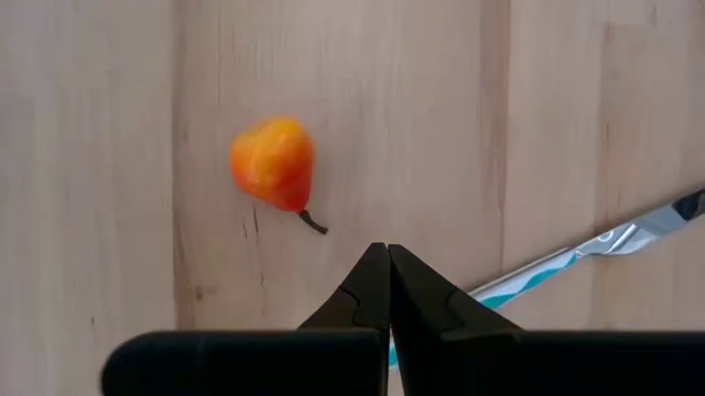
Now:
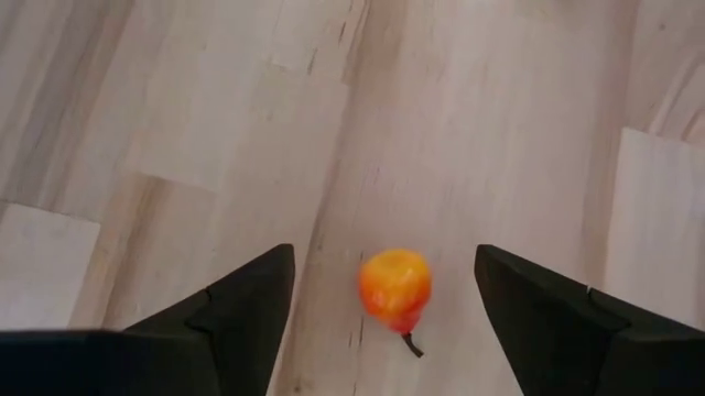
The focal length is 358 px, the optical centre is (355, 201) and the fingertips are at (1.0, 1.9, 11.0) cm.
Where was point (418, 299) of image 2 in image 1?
[298, 167]
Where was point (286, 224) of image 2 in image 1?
[137, 120]
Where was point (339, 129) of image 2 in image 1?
out of view
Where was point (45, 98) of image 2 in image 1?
out of view
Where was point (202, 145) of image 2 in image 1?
out of view
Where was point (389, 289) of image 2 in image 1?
[258, 160]
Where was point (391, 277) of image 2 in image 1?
[258, 146]
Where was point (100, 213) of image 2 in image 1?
out of view
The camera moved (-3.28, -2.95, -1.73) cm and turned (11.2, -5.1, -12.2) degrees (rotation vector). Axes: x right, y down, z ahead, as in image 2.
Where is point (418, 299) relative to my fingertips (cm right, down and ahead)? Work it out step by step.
Match in image 1: (298, 167)
Lens distortion: small
Without the rotation = (298, 167) rotated by (-11.2, 5.1, 12.2) degrees = (331, 229)
Parallax in x = 331 - 418 = -87 px
Pixels from centre = 331 - 355 = -24 px
Depth = (focal length * move right - pixels from centre * move ahead) / parallax = (358 * (-3.28) - (-24) * (-1.73)) / (-87) = (-1174.24 - 41.52) / (-87) = -1215.76 / (-87) = 14.0 cm
Right of the camera = (x - centre x) * depth / focal length = (418 - 355) * 14.0 / 358 = 2.5 cm
Down from the camera = (y - centre y) * depth / focal length = (299 - 201) * 14.0 / 358 = 3.8 cm
Offset = (right, down, depth) - fingertips = (2.5, 3.8, 14.0) - (1.0, 1.9, 11.0) = (1.5, 1.9, 3.0) cm
If I closed now, would that point be between the fingertips? no
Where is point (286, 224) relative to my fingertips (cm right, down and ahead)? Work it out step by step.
Match in image 1: (137, 120)
Lens distortion: small
Without the rotation = (137, 120) rotated by (-11.2, 5.1, 12.2) degrees = (198, 156)
Parallax in x = 198 - 286 = -88 px
Pixels from centre = 198 - 355 = -157 px
Depth = (focal length * move right - pixels from centre * move ahead) / parallax = (358 * (-3.28) - (-157) * (-1.73)) / (-88) = (-1174.24 - 271.61) / (-88) = -1445.85 / (-88) = 16.4 cm
Right of the camera = (x - centre x) * depth / focal length = (286 - 355) * 16.4 / 358 = -3.2 cm
Down from the camera = (y - centre y) * depth / focal length = (224 - 201) * 16.4 / 358 = 1.1 cm
Offset = (right, down, depth) - fingertips = (-3.2, 1.1, 16.4) - (1.0, 1.9, 11.0) = (-4.2, -0.8, 5.4) cm
If I closed now, would that point be between the fingertips? no
